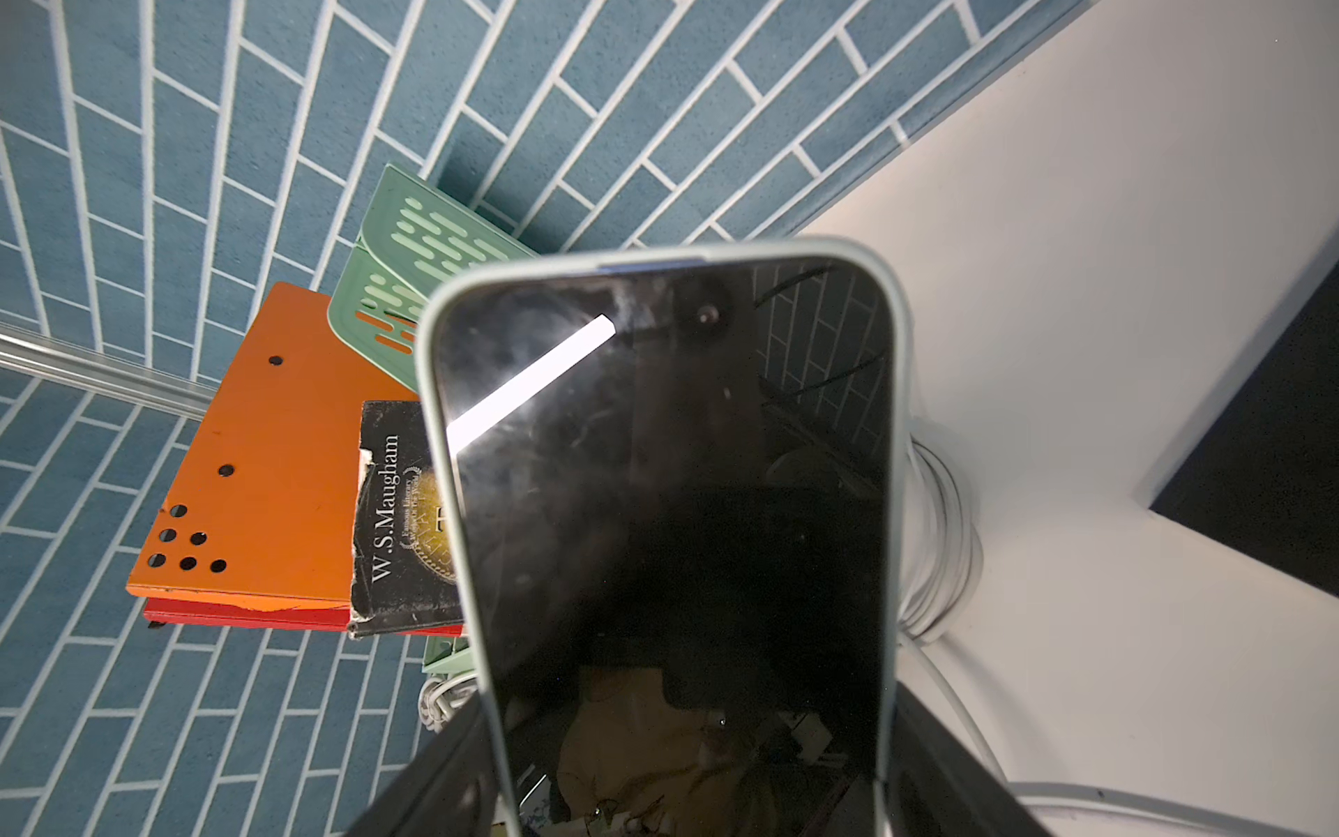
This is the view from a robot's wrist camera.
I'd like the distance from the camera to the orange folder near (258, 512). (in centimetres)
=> 32.2
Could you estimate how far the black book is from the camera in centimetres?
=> 31.9
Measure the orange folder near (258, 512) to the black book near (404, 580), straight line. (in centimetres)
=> 11.1
